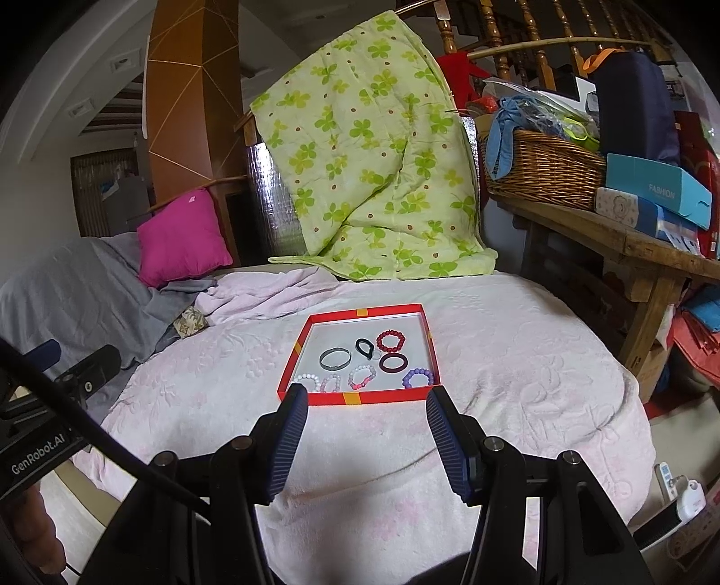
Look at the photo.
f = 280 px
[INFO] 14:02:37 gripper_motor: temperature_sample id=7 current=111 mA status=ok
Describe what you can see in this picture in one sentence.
A red-edged tray of bracelets and rings sits on a pale blanket in front of two dark gripper fingers, with a green patterned cloth, a pink cushion and a cluttered wooden bench behind it.
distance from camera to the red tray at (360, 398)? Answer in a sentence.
The z-distance from the camera to the red tray at (360, 398) is 41.9 centimetres.
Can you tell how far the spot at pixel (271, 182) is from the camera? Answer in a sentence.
The depth of the spot at pixel (271, 182) is 110.8 centimetres.
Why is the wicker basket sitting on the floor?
It isn't; it's on a wooden bench.
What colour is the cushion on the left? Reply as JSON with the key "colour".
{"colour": "pink"}
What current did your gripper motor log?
The logged gripper motor current was 111 mA.
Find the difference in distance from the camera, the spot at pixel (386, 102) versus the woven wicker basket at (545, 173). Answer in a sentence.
The difference in camera distance, the spot at pixel (386, 102) minus the woven wicker basket at (545, 173), is 26.4 centimetres.
